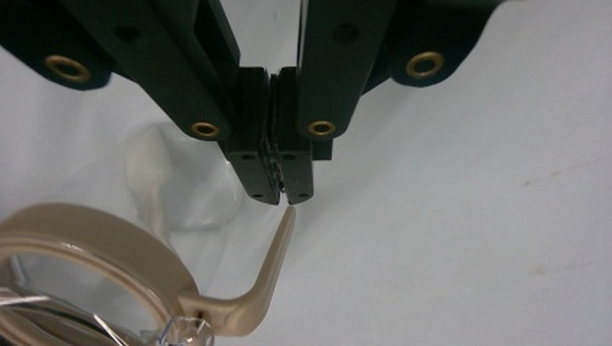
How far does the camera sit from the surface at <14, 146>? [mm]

approximately 193 mm

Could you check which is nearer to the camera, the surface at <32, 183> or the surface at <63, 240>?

the surface at <63, 240>

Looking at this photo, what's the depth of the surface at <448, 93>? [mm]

approximately 150 mm

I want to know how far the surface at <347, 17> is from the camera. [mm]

approximately 48 mm

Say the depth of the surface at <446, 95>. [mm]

approximately 150 mm

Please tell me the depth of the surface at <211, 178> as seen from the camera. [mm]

approximately 186 mm

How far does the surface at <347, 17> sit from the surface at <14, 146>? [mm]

approximately 236 mm

